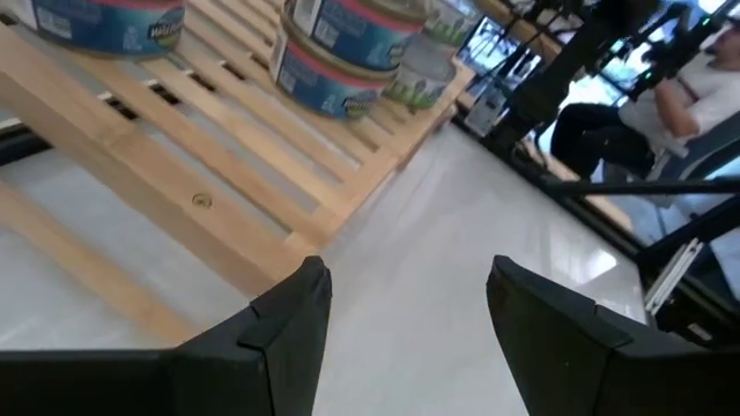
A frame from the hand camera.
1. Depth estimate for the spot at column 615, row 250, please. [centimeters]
70.4 centimetres.
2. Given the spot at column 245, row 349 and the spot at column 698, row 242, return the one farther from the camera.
The spot at column 698, row 242.
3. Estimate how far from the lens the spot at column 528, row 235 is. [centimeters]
59.9 centimetres.
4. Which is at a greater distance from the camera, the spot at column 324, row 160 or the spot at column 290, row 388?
The spot at column 324, row 160.
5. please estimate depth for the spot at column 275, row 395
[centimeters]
6.3 centimetres.
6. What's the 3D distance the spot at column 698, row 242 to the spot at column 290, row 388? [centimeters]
79.5 centimetres.
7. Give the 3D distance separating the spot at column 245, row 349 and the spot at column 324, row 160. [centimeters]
18.2 centimetres.
